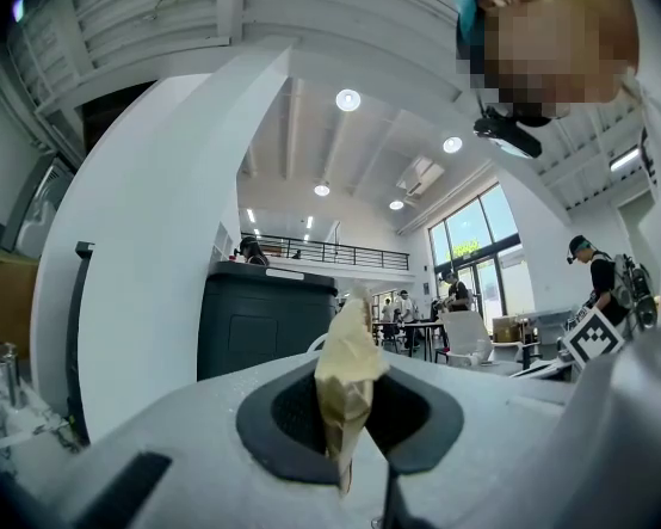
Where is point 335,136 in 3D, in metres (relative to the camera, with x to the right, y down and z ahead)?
(0.106, -3.521, 4.336)

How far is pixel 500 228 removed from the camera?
12.158 ft

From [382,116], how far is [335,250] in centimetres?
425.1

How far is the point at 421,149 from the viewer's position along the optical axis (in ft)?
14.111

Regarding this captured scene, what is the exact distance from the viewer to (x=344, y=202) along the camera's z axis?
6300 millimetres

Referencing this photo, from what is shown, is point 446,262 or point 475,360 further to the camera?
point 446,262

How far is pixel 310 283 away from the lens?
0.639 metres

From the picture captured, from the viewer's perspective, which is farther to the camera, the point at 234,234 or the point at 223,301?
the point at 234,234

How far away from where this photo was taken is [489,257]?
4043 millimetres

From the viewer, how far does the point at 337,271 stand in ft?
19.584

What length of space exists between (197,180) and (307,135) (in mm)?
5421

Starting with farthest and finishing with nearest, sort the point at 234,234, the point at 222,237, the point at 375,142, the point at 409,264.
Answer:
the point at 409,264 > the point at 375,142 > the point at 234,234 > the point at 222,237

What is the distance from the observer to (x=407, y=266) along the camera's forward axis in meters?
6.734

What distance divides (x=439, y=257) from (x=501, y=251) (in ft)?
7.287

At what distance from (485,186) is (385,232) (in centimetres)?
375.3

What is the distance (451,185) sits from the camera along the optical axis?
14.761ft

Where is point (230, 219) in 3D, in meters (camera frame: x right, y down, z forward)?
(-1.480, -0.663, 2.465)

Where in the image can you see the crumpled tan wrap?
[350, 377]
